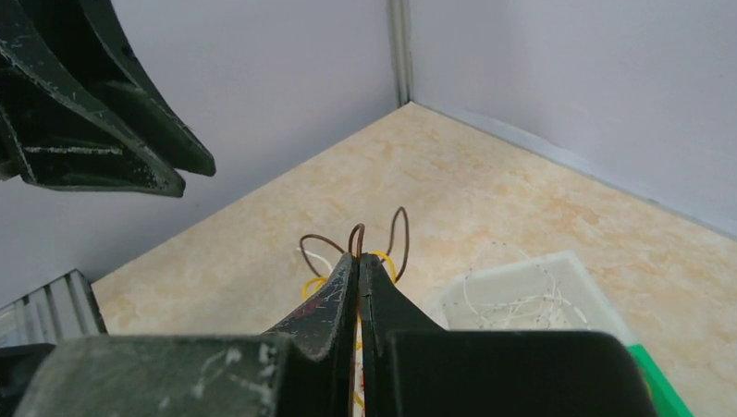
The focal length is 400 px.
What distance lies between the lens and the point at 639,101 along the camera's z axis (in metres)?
0.560

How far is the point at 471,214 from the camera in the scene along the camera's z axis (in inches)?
24.58

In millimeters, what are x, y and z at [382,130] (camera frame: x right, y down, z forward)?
(29, -161, 829)

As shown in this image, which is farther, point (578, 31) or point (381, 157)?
point (381, 157)

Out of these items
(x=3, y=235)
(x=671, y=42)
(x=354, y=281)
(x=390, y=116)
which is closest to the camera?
(x=354, y=281)

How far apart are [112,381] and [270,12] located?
73.0 centimetres

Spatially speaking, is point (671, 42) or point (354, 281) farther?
point (671, 42)

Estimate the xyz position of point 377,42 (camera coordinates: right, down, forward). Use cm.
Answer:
(1.9, -34.8, 83.1)

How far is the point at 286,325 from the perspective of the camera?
81mm

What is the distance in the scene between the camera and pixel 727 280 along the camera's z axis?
483 mm

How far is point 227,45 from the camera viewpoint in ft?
2.107

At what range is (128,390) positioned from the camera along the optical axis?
0.101ft

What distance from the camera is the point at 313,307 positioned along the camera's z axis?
9.2 centimetres

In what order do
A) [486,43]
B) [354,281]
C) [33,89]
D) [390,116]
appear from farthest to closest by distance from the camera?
[390,116] → [486,43] → [33,89] → [354,281]

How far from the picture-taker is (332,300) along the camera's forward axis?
0.096 meters

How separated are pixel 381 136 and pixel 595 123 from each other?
383 millimetres

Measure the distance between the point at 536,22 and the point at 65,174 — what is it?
649 millimetres

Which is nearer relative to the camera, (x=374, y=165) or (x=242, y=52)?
(x=242, y=52)

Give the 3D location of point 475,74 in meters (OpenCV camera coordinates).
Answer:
(0.207, -0.259, 0.766)

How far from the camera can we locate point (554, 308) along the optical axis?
474mm

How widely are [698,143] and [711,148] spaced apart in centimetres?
1.6

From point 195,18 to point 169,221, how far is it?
1.138 feet

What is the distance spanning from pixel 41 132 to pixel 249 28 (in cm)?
51.3
